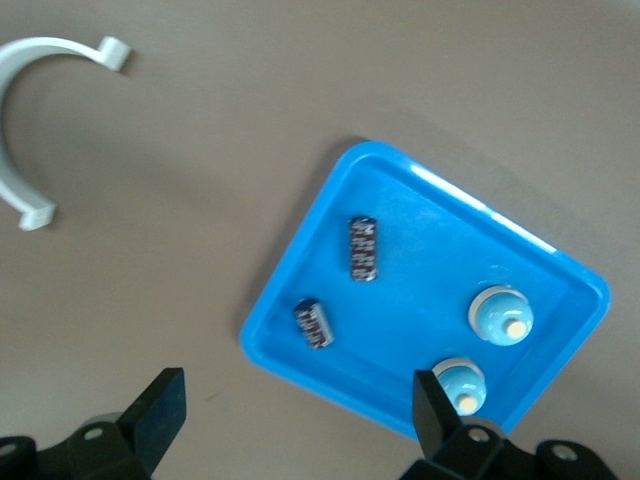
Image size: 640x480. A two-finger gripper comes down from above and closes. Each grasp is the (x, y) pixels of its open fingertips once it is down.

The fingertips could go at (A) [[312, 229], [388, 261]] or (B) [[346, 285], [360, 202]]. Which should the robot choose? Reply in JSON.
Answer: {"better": "B", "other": "blocked"}

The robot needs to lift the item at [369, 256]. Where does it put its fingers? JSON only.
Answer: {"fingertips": [[338, 246], [382, 244]]}

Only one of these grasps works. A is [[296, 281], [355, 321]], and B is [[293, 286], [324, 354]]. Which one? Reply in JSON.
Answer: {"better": "B", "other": "slips"}

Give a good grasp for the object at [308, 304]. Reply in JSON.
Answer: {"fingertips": [[293, 327], [335, 311]]}

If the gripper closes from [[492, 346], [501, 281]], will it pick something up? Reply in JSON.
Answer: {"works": true}

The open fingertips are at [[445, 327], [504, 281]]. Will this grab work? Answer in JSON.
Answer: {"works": false, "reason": "slips"}

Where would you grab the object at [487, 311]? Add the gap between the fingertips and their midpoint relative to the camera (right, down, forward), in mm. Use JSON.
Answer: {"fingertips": [[488, 345], [510, 281]], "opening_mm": 78, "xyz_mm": [193, 77, 424]}

